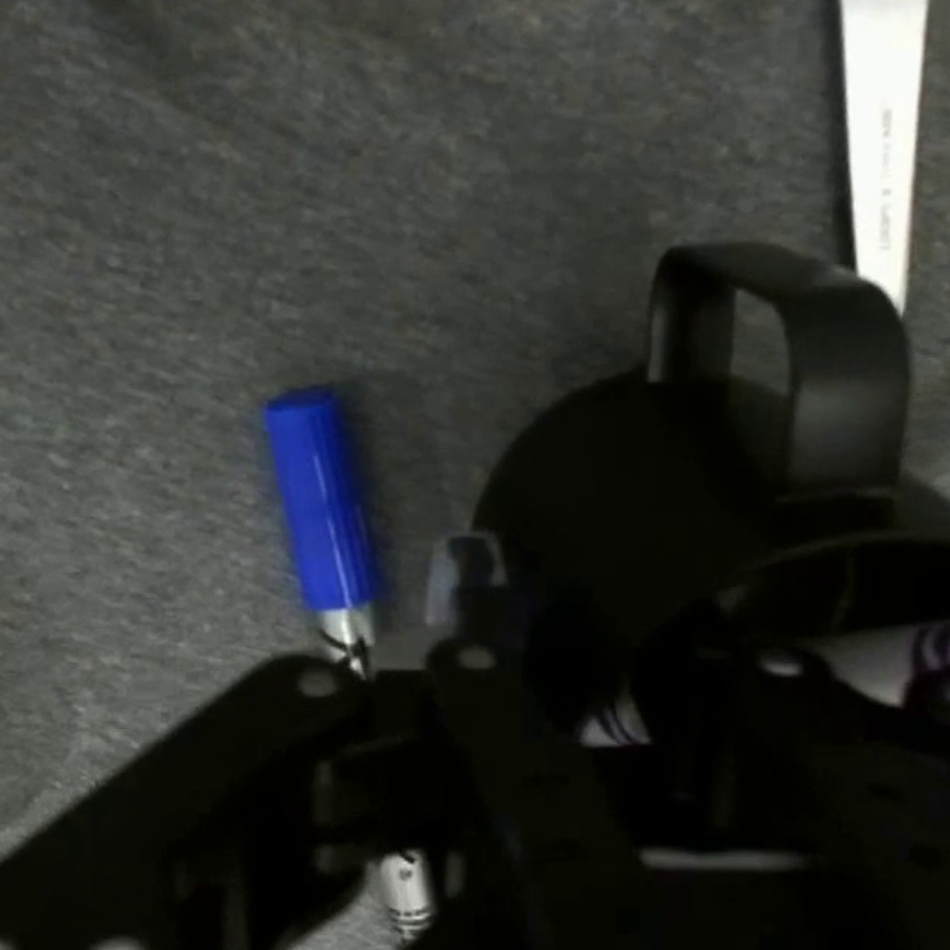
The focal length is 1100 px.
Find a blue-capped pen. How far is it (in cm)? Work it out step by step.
Location: (314, 463)
Endpoints: (290, 540), (366, 524)
Span in the image = √((366 - 290)² + (540 - 524)²) = 78 px
Physical span ≈ 1.7 cm
Depth = focal length · physical span / span in the image = 1100 · 1.7 / 78 = 24.0 cm
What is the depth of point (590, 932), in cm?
7.7
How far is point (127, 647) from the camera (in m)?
0.260
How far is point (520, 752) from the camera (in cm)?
10.2
